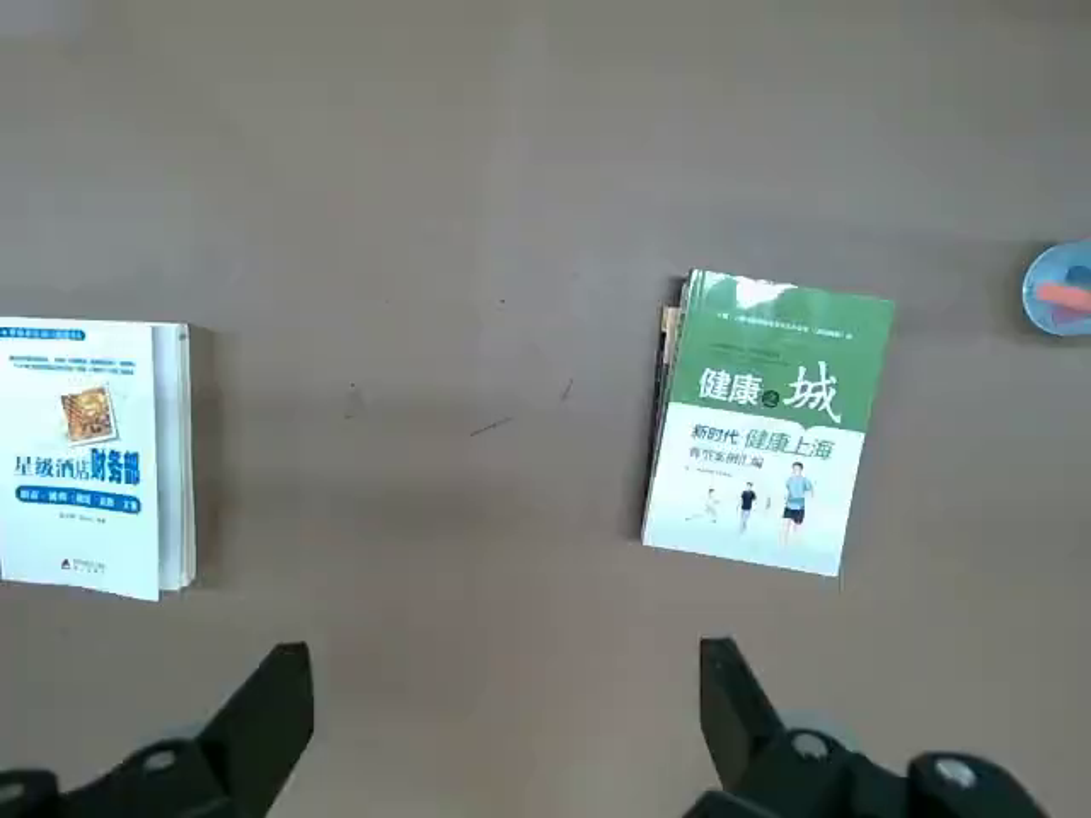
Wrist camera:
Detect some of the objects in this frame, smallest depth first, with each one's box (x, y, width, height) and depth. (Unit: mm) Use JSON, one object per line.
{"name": "green and white book", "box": [643, 271, 250, 305], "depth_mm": 560}
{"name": "white and blue book", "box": [0, 317, 196, 283], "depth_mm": 570}

